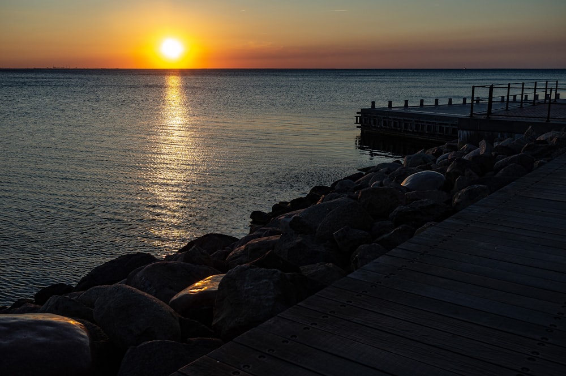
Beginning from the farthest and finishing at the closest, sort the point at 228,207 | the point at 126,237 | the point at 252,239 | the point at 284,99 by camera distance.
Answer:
the point at 284,99
the point at 228,207
the point at 126,237
the point at 252,239

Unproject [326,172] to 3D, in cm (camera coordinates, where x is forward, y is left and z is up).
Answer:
(1830, -149, 52)

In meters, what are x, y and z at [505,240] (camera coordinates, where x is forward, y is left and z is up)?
(4.53, -1.90, -0.45)

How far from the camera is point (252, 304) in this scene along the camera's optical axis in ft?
12.4

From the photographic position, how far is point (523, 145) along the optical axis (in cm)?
1179

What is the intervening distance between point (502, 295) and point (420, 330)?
834 mm

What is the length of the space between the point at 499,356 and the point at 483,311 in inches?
21.5

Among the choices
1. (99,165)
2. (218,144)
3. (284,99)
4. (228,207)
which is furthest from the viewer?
(284,99)

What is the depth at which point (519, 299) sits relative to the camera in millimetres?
3318

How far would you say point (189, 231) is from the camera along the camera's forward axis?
11.7m

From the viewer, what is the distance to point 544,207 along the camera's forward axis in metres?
5.66

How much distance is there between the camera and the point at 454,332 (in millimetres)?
2846

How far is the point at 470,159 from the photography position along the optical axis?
9.58m

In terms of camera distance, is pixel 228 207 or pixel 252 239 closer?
pixel 252 239

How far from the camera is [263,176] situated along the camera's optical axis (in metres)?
17.4

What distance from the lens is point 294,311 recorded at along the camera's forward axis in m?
3.06

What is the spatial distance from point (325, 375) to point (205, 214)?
35.5ft

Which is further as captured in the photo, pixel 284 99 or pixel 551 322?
pixel 284 99

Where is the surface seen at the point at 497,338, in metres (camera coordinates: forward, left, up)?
(2.79, -1.13, -0.79)

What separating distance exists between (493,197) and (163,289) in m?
3.78

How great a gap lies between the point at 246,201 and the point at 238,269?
402 inches

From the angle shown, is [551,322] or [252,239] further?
[252,239]

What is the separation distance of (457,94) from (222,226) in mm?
73455
